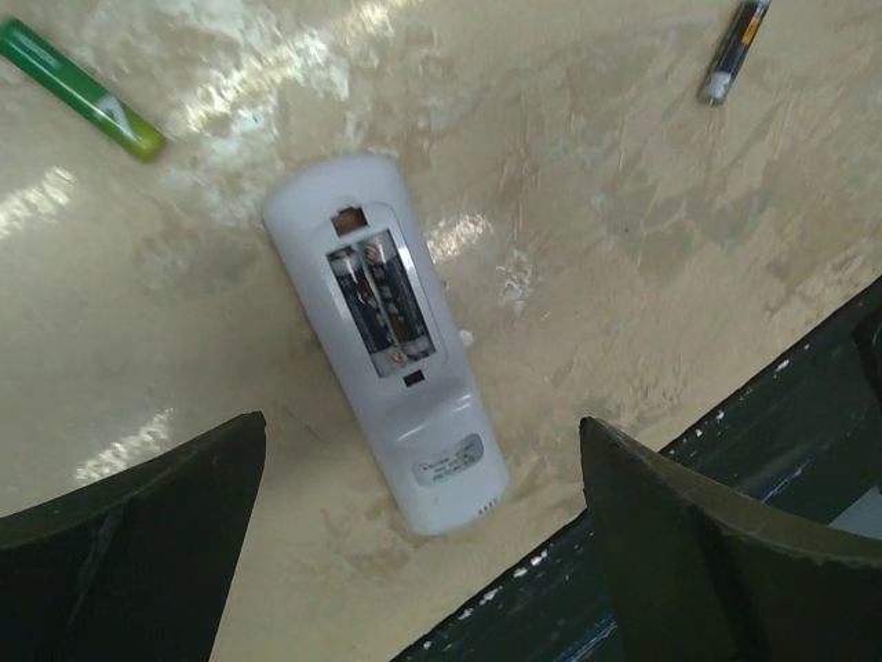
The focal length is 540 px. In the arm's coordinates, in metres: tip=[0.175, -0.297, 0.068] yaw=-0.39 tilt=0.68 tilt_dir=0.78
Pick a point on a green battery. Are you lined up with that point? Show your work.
Green battery: pixel (29, 51)
Spot straight below the gripper: (392, 386)
Offset right in the picture ≈ -0.092 m
Offset up in the picture ≈ 0.096 m
Picture right, in the arm's axes = (cos(yaw), sin(yaw)) = (cos(-0.39), sin(-0.39)) = (0.925, -0.380)
Picture up, in the arm's axes = (-sin(yaw), cos(yaw)) = (0.380, 0.925)
Move = offset right × picture right + offset up × picture up = -0.092 × (0.925, -0.380) + 0.096 × (0.380, 0.925) = (-0.049, 0.124) m
Target = tip + move = (0.175, -0.297) + (-0.049, 0.124) = (0.126, -0.173) m
Length of the move = √((-0.049)² + 0.124²) = 0.133 m
Lined up (within 0.02 m)? 0.133 ≥ 0.02, so no
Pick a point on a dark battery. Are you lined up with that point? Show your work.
Dark battery: pixel (383, 262)
Spot straight below the gripper: (392, 386)
Offset right in the picture ≈ -0.002 m
Offset up in the picture ≈ 0.041 m
Picture right, in the arm's axes = (cos(yaw), sin(yaw)) = (cos(-0.39), sin(-0.39)) = (0.925, -0.380)
Picture up, in the arm's axes = (-sin(yaw), cos(yaw)) = (0.380, 0.925)
Move = offset right × picture right + offset up × picture up = -0.002 × (0.925, -0.380) + 0.041 × (0.380, 0.925) = (0.014, 0.039) m
Target = tip + move = (0.175, -0.297) + (0.014, 0.039) = (0.189, -0.258) m
Length of the move = √(0.014² + 0.039²) = 0.041 m
Lined up (within 0.02 m)? 0.041 ≥ 0.02, so no
